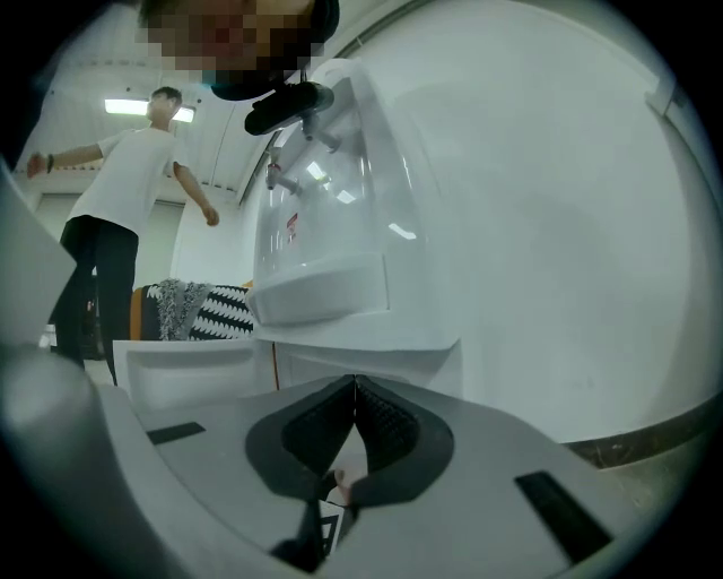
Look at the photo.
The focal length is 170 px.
Which has the larger depth value, the spot at 421,408 or the black-and-white patterned cushion located at 209,311?
The black-and-white patterned cushion located at 209,311.

Which has the larger depth value, the spot at 321,447 or the spot at 236,305?
The spot at 236,305.

Which has the larger depth value, the spot at 414,283 or the spot at 233,361?
The spot at 233,361.

Is the spot at 273,166 in excess of 53 centimetres from the lens?
No.

Please give distance of the spot at 273,166 from the black-and-white patterned cushion located at 209,311.
47.2 centimetres.

